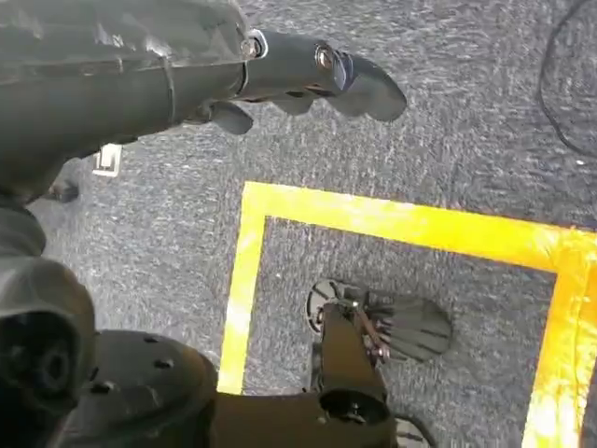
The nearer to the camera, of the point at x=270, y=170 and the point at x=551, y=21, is the point at x=551, y=21.
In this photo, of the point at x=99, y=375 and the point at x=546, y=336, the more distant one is the point at x=546, y=336.
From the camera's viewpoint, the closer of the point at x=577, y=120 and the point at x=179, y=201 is the point at x=577, y=120.
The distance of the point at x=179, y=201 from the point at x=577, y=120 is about 71.1 cm.
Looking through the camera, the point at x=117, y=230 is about 99.5 cm away.
